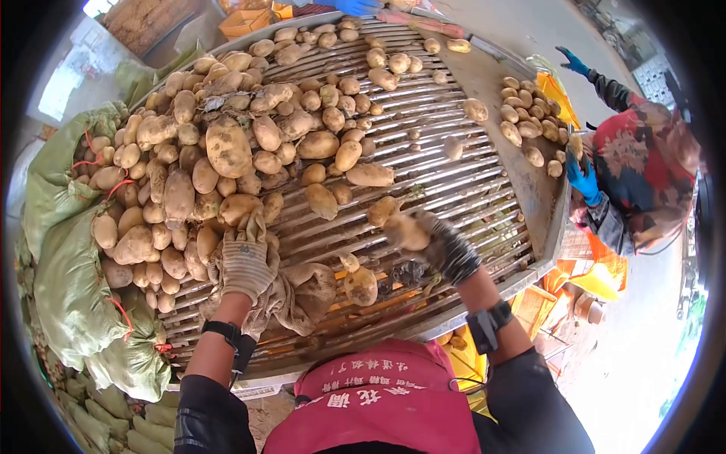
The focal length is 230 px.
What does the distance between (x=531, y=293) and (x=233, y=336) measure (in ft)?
5.165

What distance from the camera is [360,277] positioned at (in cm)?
42.6

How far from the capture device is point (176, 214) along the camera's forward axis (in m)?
0.326

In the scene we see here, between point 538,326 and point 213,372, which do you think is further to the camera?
point 538,326

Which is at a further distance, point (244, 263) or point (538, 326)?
point (538, 326)

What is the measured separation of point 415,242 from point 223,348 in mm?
329

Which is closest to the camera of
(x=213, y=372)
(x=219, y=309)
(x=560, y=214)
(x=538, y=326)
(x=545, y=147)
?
(x=213, y=372)

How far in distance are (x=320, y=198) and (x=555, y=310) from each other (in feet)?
5.658

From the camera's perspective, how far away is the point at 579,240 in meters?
0.975

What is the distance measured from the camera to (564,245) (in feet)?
3.601

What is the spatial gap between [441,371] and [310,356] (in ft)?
0.965

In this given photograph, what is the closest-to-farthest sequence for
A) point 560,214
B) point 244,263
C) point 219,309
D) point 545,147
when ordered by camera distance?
point 219,309
point 244,263
point 560,214
point 545,147

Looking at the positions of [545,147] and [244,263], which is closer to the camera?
[244,263]

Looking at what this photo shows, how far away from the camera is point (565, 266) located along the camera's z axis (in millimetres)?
1177

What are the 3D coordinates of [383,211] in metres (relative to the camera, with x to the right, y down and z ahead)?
(0.046, -0.042, 0.447)

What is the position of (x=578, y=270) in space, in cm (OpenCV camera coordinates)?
(151.6, 26.0, 105.1)

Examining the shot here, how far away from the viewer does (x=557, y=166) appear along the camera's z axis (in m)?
0.491

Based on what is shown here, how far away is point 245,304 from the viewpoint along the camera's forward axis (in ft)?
1.093

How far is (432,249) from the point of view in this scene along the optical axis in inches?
15.25

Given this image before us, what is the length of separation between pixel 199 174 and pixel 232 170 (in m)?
0.068

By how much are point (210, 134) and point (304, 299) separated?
37.3 centimetres

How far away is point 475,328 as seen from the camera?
0.924ft

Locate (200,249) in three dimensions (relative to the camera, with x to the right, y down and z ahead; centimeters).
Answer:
(-31.2, 3.2, 37.7)
